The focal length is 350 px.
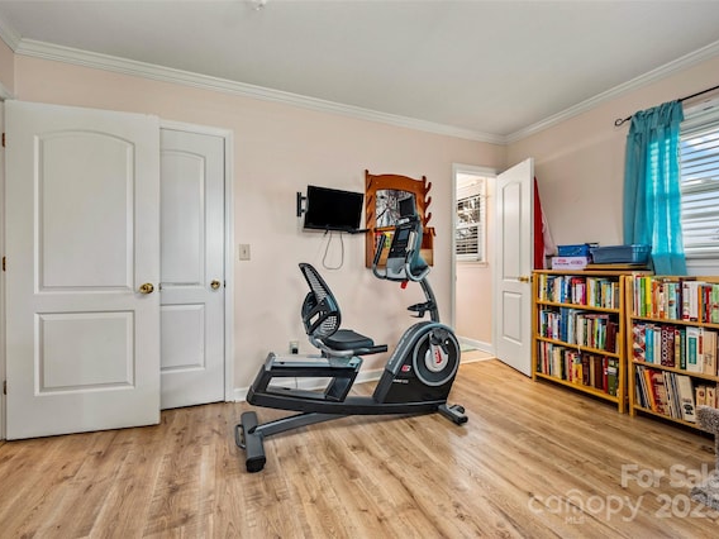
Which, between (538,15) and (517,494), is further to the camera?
(538,15)

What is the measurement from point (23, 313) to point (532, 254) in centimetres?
394

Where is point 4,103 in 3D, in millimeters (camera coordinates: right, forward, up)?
(-2154, 2021, 1008)

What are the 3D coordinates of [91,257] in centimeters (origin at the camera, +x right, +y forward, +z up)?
(-171, 215, 8)

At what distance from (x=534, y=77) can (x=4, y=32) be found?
11.7 feet

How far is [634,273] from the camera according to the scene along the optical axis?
102 inches

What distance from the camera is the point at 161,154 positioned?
2.52 m

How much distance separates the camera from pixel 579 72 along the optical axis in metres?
2.69

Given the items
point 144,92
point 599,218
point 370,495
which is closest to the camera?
point 370,495

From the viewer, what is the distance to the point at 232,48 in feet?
7.53

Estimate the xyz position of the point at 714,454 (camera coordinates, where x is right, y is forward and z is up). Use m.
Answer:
(1.98, 2.02, -1.04)

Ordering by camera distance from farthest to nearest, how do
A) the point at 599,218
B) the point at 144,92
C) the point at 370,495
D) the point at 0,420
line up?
the point at 599,218 > the point at 144,92 > the point at 0,420 > the point at 370,495

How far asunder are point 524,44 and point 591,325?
2115 mm

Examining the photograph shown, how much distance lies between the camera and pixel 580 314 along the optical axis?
2928mm

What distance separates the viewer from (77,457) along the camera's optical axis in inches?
73.8

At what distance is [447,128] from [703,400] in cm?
292

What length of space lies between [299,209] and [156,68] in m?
1.43

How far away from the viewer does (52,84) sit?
2248 millimetres

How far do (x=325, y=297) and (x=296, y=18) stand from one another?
1.66 metres

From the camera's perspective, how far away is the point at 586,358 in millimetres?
2858

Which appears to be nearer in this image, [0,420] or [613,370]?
[0,420]

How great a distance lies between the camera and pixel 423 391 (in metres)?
2.46

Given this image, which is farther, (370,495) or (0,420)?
(0,420)
